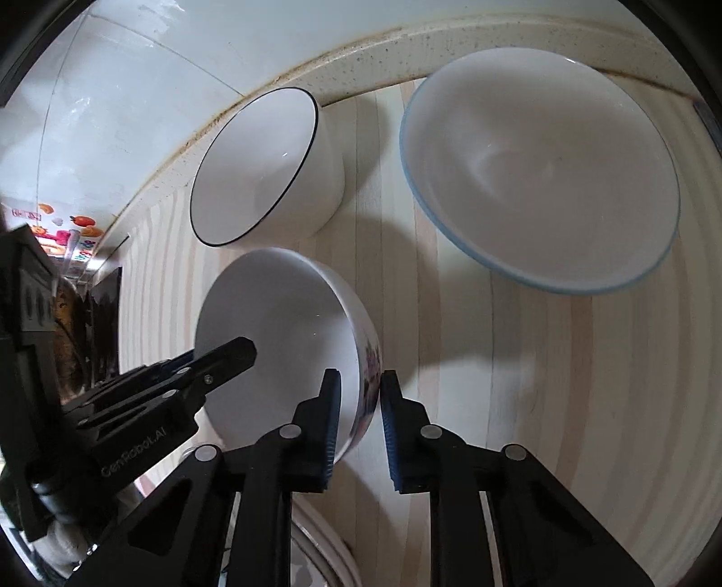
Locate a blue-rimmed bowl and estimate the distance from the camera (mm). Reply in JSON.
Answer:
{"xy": [542, 176], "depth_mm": 116}

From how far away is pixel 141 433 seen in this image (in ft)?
0.232

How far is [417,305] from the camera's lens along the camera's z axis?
0.143 meters

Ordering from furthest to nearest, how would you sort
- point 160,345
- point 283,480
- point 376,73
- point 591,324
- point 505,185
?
1. point 160,345
2. point 376,73
3. point 505,185
4. point 591,324
5. point 283,480

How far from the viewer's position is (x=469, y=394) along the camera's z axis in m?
0.127

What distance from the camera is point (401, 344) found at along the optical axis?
0.477ft

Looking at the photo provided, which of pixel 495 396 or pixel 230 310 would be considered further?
pixel 230 310

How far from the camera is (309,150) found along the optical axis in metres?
0.111

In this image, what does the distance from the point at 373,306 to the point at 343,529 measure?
0.158 meters

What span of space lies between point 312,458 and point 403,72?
22.3cm

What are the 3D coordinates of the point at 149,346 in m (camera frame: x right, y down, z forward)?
(-0.278, 0.053, 0.287)

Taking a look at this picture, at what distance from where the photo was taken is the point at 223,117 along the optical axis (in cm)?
18.5

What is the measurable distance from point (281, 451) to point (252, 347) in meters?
0.090

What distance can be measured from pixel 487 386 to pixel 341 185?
0.143 metres

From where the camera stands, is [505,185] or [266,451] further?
[505,185]

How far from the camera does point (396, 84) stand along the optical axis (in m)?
0.155

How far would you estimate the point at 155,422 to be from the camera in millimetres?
80

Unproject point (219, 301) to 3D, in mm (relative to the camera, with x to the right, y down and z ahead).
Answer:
(-78, -2, 139)
